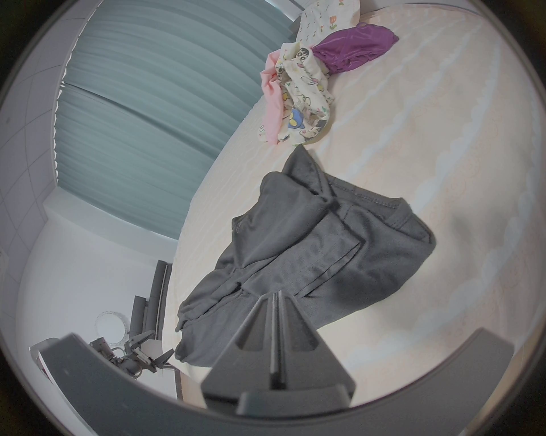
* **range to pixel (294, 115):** 215 mm
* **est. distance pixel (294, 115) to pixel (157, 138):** 1780 mm
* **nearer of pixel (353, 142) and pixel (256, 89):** pixel (353, 142)
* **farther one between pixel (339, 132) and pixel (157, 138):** pixel (157, 138)
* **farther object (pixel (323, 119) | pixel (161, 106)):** pixel (161, 106)
